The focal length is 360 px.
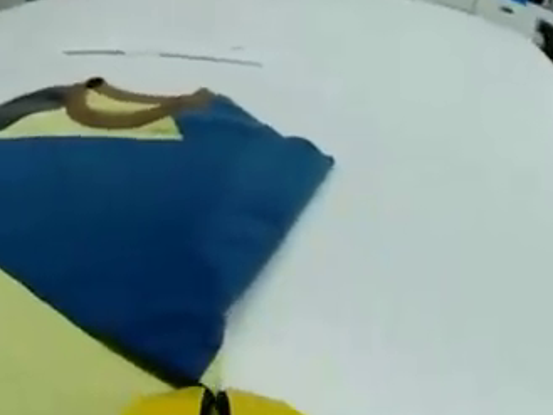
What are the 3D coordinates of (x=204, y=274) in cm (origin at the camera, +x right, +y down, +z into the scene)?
(-3.0, 2.8, 14.4)

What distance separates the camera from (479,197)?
0.661ft

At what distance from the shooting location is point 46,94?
281 mm

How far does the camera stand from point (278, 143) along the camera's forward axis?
0.694ft

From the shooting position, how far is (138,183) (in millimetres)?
184

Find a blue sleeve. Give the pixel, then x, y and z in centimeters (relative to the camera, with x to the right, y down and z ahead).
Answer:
(140, 212), at (-6.8, 0.2, 16.9)

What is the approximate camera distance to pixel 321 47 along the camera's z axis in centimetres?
37.1

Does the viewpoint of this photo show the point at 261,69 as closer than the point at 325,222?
No

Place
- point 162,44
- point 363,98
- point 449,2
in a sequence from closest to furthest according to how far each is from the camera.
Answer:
point 363,98, point 162,44, point 449,2

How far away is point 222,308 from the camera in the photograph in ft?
0.444

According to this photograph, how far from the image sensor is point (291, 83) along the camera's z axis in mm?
297

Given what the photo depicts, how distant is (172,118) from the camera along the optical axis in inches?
9.33

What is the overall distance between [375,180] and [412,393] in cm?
12.3

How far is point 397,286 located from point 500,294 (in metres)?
0.059

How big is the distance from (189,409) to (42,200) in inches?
6.18

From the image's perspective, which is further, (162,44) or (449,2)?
(449,2)

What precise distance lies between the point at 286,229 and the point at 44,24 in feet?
2.516

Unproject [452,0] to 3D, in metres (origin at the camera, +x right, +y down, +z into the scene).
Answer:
(1.059, -1.156, 1.607)
